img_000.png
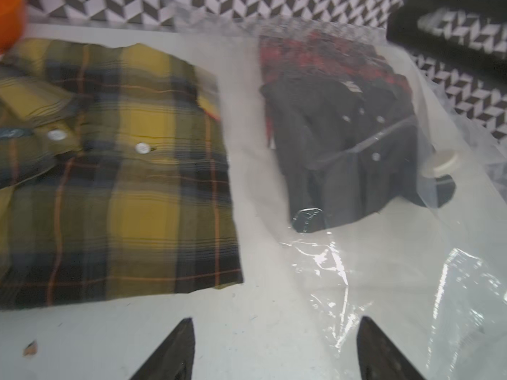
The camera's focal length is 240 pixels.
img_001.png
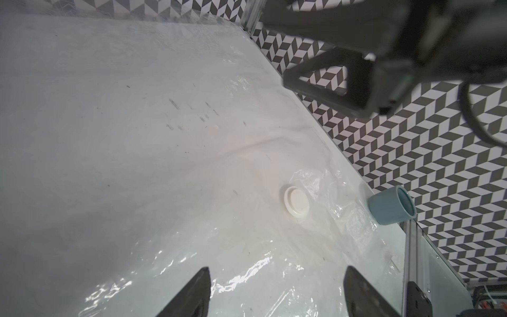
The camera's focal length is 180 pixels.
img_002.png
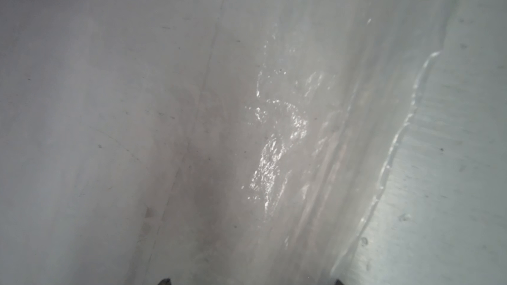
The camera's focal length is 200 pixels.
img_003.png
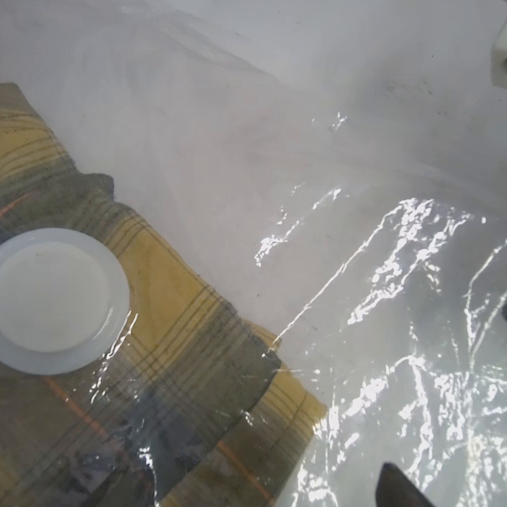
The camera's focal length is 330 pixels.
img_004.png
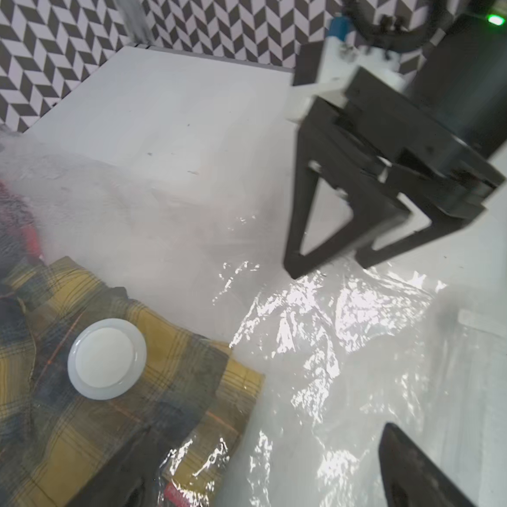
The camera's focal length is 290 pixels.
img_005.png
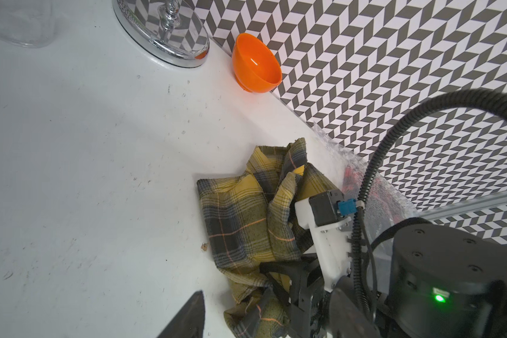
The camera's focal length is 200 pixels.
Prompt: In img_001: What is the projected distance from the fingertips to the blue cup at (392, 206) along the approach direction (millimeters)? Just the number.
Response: 249

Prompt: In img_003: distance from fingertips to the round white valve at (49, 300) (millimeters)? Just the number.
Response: 95

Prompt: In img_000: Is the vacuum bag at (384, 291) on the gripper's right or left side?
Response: right

